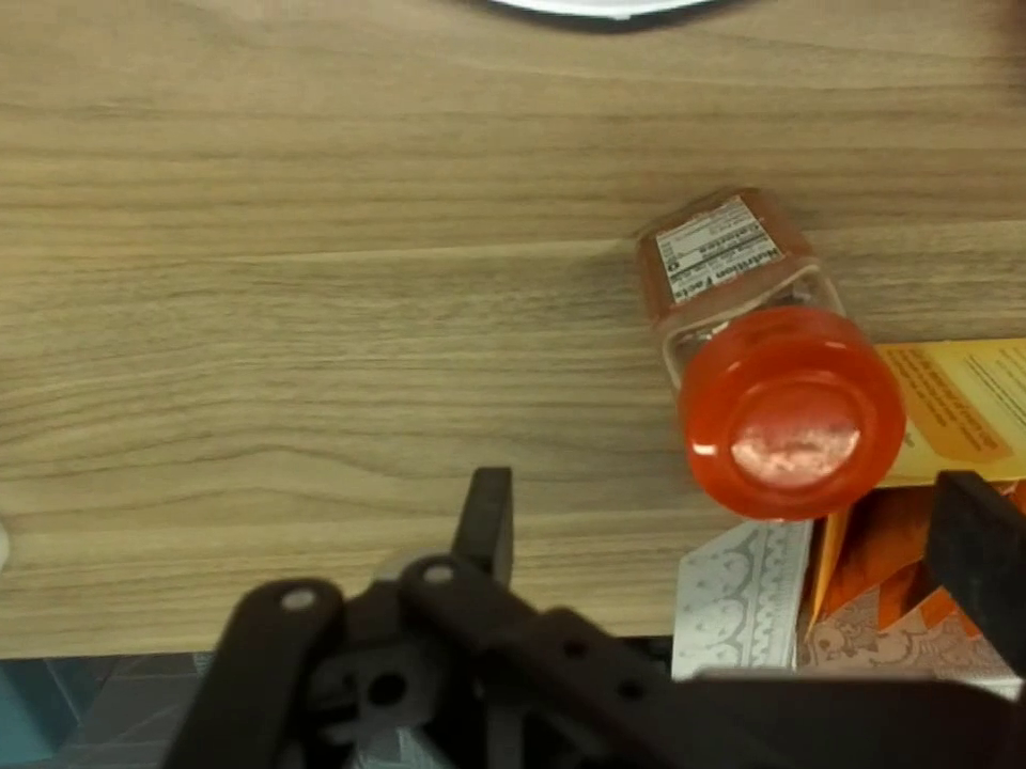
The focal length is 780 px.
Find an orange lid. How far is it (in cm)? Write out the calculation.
Position in the image: (789, 404)
Endpoints: (686, 433), (899, 392)
Size in pixels = √((899 − 686)² + (433 − 392)²) = 217 px
True size ≈ 4.3 cm
Distance from the camera = focal length × true size ÷ size in pixels = 780 × 4.3 ÷ 217 = 15.5 cm
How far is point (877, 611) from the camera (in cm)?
23.6
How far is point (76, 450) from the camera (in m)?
0.284
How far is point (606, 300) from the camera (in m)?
0.257
